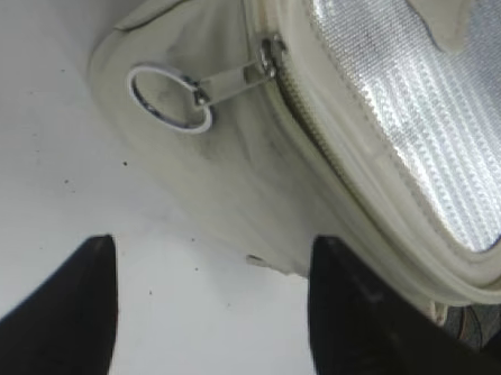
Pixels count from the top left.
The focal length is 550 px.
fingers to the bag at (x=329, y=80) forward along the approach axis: 4.1 cm
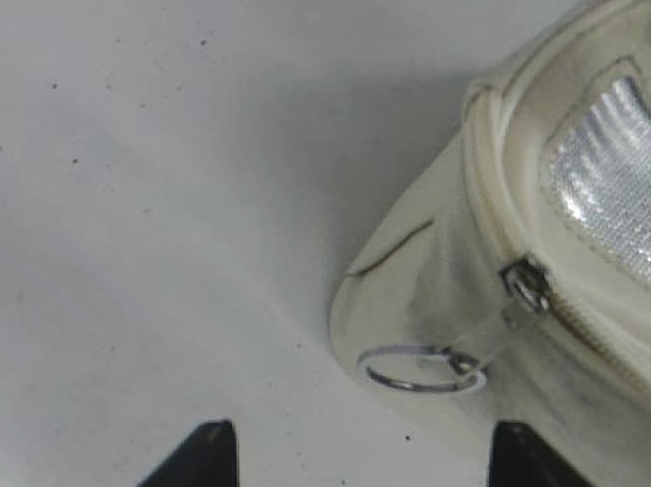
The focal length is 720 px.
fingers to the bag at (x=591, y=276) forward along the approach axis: 3.3 cm
